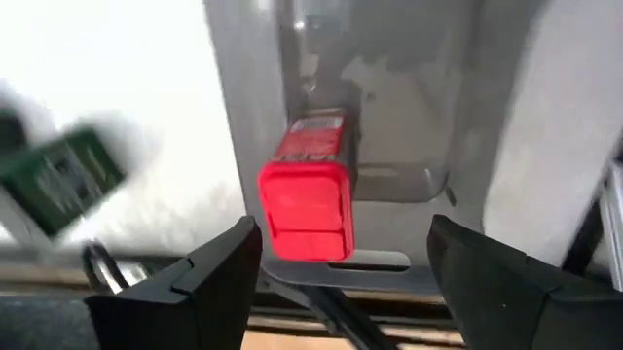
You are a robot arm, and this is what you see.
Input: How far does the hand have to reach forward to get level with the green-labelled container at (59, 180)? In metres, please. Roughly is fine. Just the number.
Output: 0.12
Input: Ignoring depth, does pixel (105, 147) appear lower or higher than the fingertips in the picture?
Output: higher
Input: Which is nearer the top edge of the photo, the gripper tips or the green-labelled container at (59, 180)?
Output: the green-labelled container at (59, 180)
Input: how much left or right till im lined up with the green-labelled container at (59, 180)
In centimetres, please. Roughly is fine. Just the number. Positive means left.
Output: 20
